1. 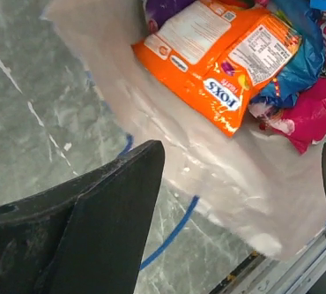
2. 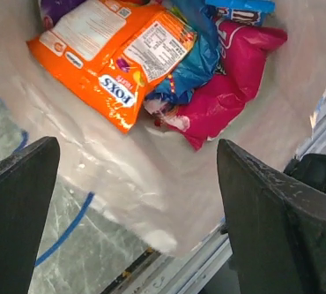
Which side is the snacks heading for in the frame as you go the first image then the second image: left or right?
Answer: left
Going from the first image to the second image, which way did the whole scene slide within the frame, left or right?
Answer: left
